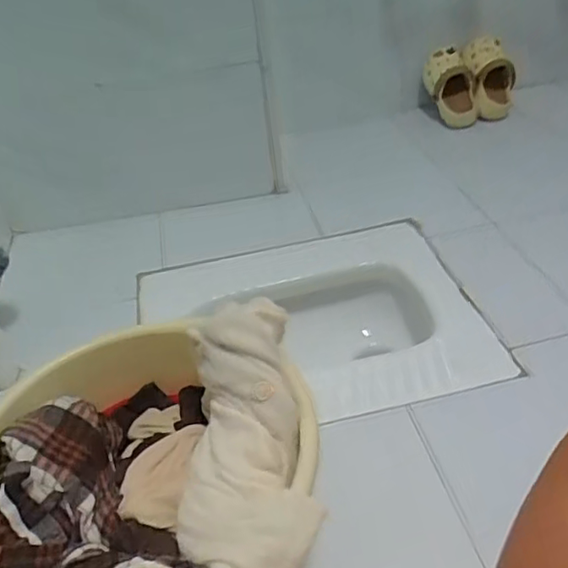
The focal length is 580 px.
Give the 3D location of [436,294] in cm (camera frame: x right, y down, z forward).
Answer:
(27.7, 1.9, 105.4)

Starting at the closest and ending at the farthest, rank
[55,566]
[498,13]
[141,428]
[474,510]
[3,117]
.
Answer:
[55,566] → [141,428] → [474,510] → [3,117] → [498,13]

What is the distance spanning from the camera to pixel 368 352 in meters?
1.014

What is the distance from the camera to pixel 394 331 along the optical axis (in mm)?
1030

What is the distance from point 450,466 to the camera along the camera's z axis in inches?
29.05

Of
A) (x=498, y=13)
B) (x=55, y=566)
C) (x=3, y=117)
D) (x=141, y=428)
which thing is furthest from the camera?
(x=498, y=13)

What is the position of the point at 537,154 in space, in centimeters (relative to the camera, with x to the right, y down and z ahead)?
(64.0, -32.8, 146.8)

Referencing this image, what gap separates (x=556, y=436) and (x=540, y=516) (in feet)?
1.624

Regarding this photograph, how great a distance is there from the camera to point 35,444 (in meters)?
0.539

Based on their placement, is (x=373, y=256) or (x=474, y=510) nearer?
(x=474, y=510)

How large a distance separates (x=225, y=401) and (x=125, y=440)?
0.157 meters

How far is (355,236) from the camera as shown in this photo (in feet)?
3.607

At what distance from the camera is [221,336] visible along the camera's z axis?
0.569 meters

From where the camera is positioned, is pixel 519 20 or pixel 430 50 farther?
pixel 430 50

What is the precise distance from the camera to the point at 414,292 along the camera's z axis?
1.062 m

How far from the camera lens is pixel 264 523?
451 mm

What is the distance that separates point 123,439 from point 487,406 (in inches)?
18.19

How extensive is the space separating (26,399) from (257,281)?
1.838 feet

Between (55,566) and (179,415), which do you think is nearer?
(55,566)

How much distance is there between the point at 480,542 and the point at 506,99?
107.9 cm

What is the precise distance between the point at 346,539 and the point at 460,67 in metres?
1.110

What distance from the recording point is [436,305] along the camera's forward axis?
104.3cm

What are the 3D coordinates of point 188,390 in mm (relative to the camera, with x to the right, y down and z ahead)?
(-111, 124, 679)
